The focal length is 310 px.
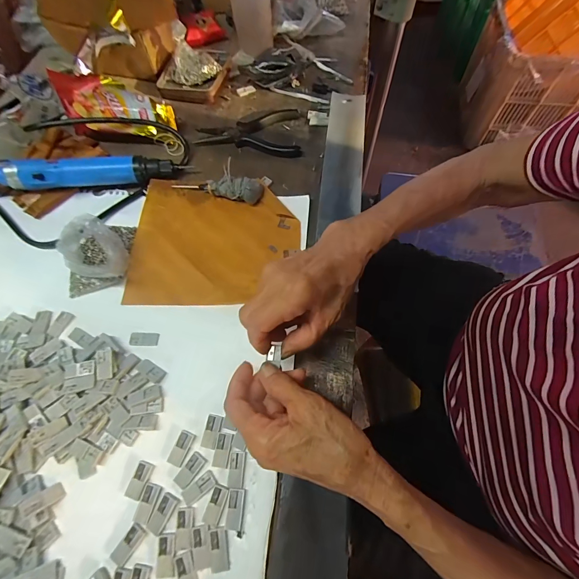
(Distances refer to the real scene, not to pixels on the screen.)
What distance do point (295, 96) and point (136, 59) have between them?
266 mm

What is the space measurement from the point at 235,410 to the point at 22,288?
1.052 feet

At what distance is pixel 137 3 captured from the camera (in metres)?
0.521

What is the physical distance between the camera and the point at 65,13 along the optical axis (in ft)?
1.659

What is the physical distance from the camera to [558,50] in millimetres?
1014

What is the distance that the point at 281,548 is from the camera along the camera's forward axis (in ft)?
0.788

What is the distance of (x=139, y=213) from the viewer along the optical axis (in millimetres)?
403

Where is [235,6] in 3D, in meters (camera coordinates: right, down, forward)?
(-0.088, -0.458, 0.508)

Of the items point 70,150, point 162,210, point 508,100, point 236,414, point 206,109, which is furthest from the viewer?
point 508,100

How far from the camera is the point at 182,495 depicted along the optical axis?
26.4 centimetres

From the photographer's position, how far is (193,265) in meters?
0.363

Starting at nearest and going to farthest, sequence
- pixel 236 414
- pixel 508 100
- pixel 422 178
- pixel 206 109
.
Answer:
pixel 236 414
pixel 422 178
pixel 206 109
pixel 508 100

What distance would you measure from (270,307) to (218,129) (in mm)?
362

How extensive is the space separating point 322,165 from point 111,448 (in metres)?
0.401

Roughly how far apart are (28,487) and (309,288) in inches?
11.64

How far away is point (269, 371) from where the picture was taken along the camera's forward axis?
0.812 ft

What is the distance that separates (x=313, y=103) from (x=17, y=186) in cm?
42.3

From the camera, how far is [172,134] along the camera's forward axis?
1.474 feet

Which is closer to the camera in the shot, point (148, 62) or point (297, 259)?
point (297, 259)

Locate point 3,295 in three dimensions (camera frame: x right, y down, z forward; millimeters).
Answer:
(-332, 7, 364)

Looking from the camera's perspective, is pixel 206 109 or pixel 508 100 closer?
pixel 206 109

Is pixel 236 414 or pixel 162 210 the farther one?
pixel 162 210

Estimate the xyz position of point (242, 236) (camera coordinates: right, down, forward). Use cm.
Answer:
(-5.7, -6.4, 38.1)
